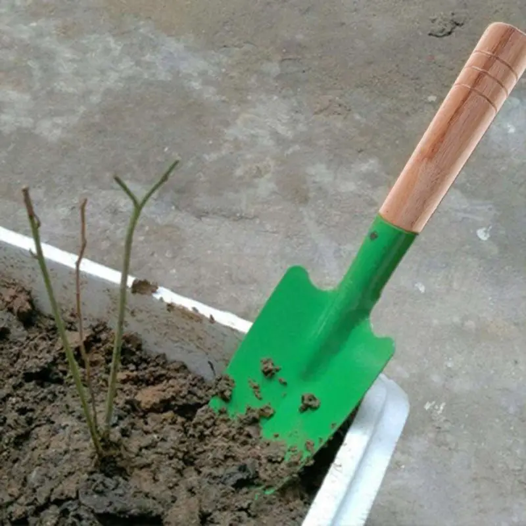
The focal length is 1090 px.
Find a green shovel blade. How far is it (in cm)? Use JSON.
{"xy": [317, 348], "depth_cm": 56.9}
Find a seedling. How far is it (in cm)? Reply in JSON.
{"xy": [121, 310], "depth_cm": 48.5}
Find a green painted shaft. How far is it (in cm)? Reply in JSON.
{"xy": [357, 292], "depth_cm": 56.6}
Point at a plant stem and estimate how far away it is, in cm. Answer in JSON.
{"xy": [124, 283], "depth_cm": 48.0}
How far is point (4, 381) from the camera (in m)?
0.56
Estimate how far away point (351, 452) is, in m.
0.51
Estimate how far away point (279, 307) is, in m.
0.58
